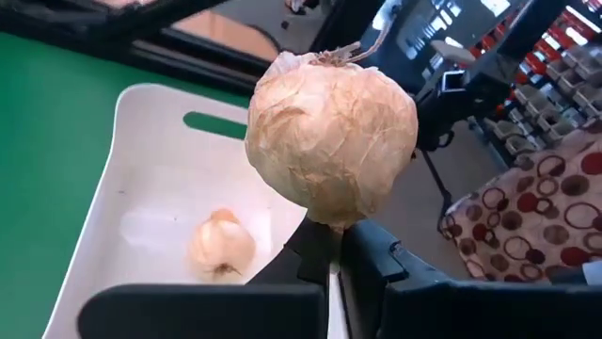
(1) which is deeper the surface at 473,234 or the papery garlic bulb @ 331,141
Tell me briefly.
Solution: Probably the surface at 473,234.
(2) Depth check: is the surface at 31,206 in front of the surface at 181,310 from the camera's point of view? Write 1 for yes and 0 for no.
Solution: 0
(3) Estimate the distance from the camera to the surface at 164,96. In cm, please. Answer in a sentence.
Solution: Its depth is about 21.3 cm.
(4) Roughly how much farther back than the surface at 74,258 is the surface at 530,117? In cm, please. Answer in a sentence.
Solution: The surface at 530,117 sits 252.7 cm further back.
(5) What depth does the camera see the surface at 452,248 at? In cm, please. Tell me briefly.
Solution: Close to 184.6 cm.
